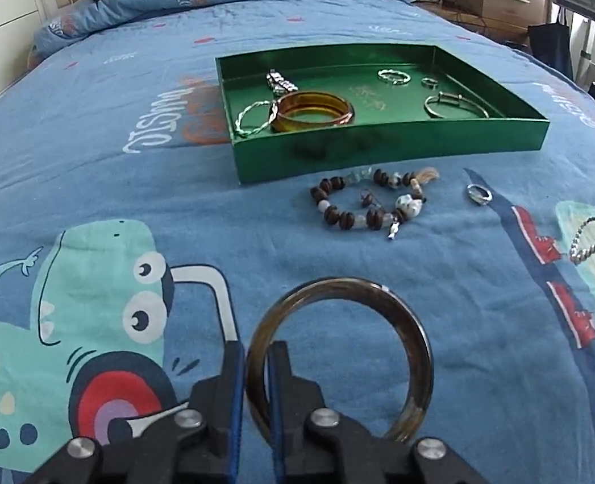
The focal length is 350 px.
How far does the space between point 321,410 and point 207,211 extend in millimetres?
175

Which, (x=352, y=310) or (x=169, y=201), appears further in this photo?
(x=169, y=201)

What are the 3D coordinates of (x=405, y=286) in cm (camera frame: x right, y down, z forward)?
(6.0, 2.4, 18.5)

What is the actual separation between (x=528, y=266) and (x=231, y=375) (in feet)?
0.643

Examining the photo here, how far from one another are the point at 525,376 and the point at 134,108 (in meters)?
0.442

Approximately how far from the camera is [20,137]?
37.3 centimetres

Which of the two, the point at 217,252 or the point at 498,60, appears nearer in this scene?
the point at 217,252

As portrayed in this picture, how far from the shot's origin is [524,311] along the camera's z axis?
6.63 inches

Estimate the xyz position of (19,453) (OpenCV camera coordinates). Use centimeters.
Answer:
(-14.6, 11.3, 11.5)

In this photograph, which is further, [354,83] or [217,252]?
[354,83]

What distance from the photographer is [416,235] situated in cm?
20.7

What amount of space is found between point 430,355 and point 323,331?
61mm

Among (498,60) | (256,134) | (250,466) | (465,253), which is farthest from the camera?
(498,60)

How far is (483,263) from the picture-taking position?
19.2cm

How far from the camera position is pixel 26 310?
0.585ft

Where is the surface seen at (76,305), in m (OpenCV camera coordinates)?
(-0.135, 0.039, 0.182)

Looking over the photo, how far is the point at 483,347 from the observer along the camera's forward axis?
0.517ft

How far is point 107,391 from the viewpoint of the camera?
14.8 cm

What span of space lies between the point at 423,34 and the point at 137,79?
58.0 cm

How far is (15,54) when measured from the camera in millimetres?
1044

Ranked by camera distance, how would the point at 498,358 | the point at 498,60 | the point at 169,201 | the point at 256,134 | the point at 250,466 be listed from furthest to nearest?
the point at 498,60 > the point at 256,134 > the point at 169,201 > the point at 498,358 > the point at 250,466

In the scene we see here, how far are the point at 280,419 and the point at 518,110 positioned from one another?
1.221 ft

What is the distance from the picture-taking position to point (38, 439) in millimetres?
123
